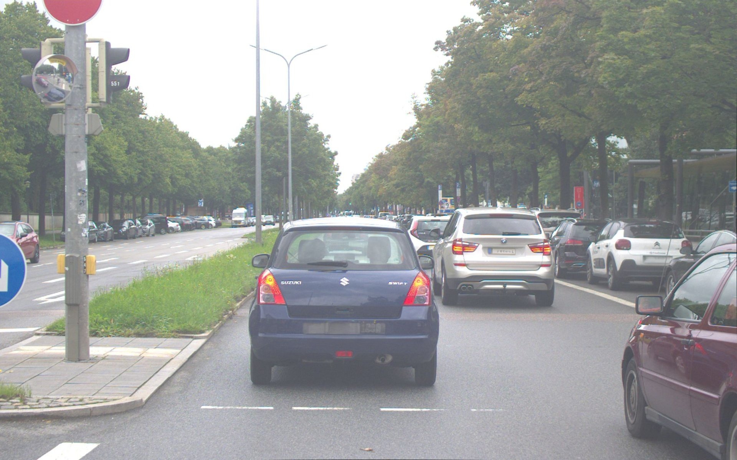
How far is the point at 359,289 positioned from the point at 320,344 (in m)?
0.57

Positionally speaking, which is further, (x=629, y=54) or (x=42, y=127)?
(x=42, y=127)

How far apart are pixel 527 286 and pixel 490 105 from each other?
29.9 m

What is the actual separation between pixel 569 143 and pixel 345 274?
39375mm

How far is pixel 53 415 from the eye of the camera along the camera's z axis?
372 inches

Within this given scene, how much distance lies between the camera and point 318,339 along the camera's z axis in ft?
35.4

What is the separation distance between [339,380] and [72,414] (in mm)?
2309

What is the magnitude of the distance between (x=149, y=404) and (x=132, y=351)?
3925mm

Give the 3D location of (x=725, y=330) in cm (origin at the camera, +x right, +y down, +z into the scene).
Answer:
(213, 62, 780)

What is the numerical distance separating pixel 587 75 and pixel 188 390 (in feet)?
77.6

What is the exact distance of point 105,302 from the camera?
16932 mm

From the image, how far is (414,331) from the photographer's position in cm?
1085

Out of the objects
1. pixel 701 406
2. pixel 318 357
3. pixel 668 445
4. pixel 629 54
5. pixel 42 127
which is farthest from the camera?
pixel 42 127

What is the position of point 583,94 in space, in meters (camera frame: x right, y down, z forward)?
(5.79, -3.47, 34.99)

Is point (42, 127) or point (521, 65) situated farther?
point (42, 127)

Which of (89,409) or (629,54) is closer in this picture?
(89,409)

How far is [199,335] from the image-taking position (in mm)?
15350

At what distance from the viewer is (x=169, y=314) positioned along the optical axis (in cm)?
1581

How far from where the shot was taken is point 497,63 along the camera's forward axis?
48799mm

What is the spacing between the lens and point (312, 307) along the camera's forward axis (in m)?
10.8

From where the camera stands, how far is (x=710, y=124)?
1135 inches

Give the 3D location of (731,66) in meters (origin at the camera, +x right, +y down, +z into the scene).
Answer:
(7.33, -3.17, 26.38)

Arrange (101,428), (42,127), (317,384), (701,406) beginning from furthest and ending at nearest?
(42,127)
(317,384)
(101,428)
(701,406)
